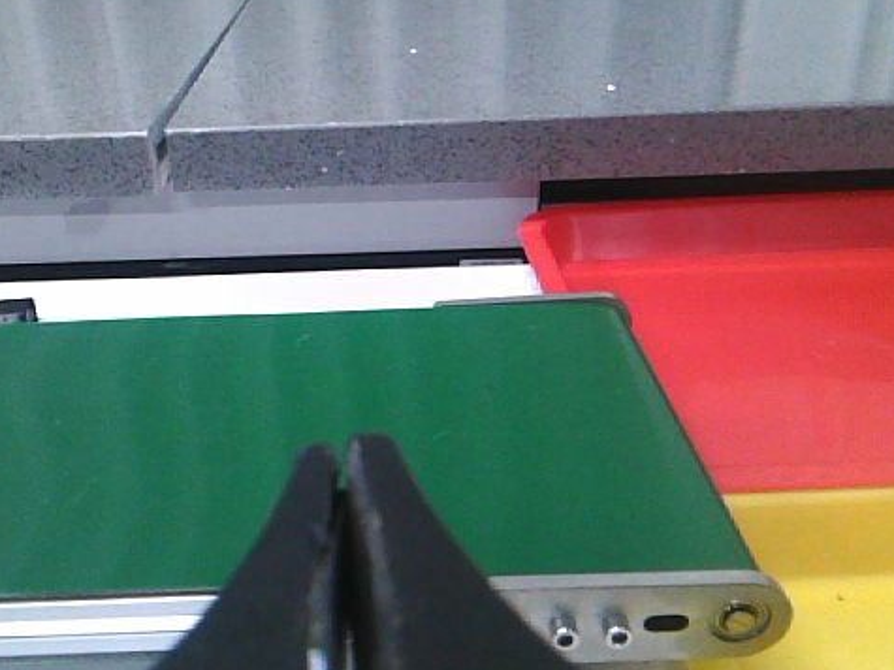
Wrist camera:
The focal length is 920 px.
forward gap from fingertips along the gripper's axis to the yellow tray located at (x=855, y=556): 0.177 meters
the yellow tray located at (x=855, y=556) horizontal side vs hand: right
